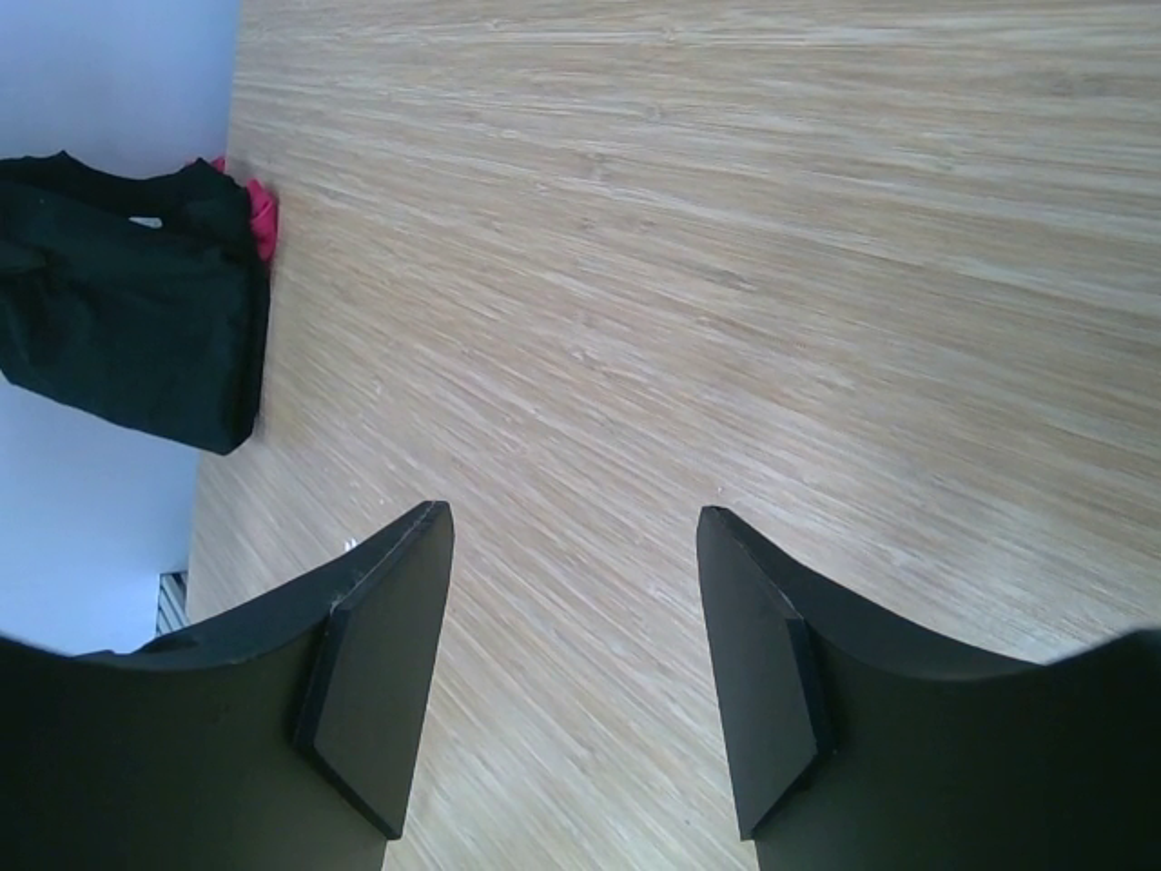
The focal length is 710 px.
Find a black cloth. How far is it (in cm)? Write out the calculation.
Location: (131, 318)
Endpoints: (122, 424), (138, 180)
Apparent span = sqrt((138 - 122)**2 + (424 - 180)**2) = 245 px
True span ~ 20.2 cm
Depth = focal length * true span / apparent span = 710 * 20.2 / 245 = 58.5 cm
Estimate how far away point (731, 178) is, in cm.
26.4
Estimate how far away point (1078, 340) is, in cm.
18.9
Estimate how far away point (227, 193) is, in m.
0.562
